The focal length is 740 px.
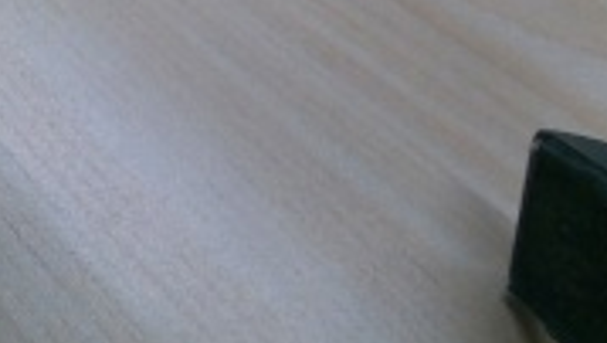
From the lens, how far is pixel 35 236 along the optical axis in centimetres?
10.0

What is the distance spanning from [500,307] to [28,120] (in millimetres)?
72

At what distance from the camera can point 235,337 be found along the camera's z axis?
99 mm

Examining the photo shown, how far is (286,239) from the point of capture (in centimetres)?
10.6

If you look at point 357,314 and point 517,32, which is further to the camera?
point 517,32

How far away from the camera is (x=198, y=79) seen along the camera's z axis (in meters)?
0.12

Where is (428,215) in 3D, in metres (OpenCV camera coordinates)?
(0.017, 0.006, 0.111)

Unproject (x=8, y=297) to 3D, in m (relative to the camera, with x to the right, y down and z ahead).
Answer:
(-0.040, 0.017, 0.095)

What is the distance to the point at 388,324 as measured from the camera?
0.10m

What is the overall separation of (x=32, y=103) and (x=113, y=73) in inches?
0.54

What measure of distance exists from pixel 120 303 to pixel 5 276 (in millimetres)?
16

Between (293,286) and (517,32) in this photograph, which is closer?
(293,286)

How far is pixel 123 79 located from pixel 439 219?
5.1 centimetres

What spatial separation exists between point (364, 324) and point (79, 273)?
0.04 meters

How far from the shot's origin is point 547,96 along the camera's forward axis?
4.88 inches

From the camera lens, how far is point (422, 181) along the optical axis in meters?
0.11

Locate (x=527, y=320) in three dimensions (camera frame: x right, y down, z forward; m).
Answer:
(0.029, 0.020, 0.107)

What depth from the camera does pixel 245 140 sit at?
11.2cm

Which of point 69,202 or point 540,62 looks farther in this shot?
point 540,62

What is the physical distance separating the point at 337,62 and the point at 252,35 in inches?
0.56

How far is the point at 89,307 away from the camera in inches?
3.82
